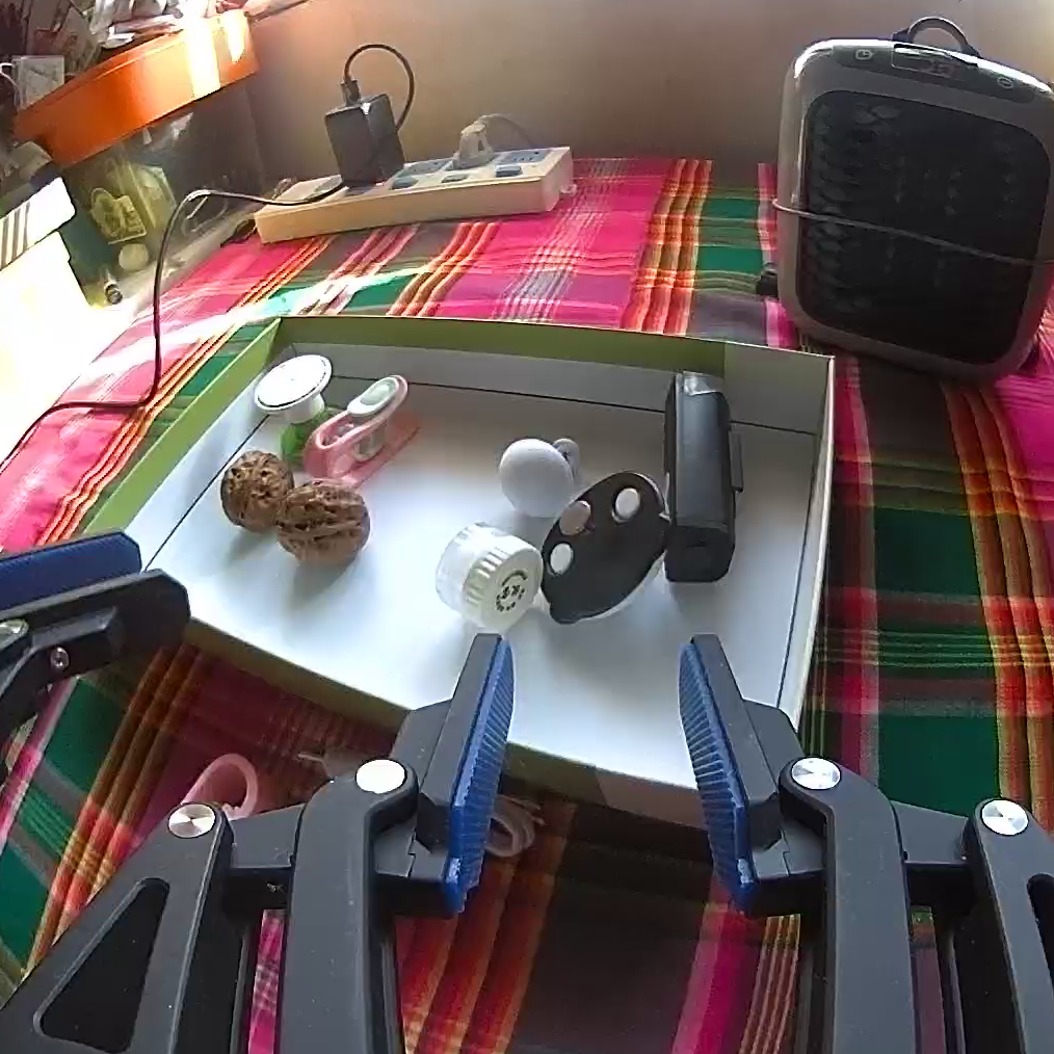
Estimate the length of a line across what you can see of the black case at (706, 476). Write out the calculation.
Real size ≈ 2.0 cm
Endpoints: (667, 476), (734, 477)
Size in the image = √((734 - 667)² + (477 - 476)²) = 67 px
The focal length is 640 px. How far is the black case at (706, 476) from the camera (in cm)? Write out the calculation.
Depth = focal length × real size / size in the image = 640 × 2.0 / 67 = 19.1 cm
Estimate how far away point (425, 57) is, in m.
0.482
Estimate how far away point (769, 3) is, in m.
0.380
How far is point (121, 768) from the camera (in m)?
0.157
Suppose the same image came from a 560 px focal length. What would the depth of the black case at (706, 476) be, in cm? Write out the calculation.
Depth = focal length × real size / size in the image = 560 × 2.0 / 67 = 16.7 cm
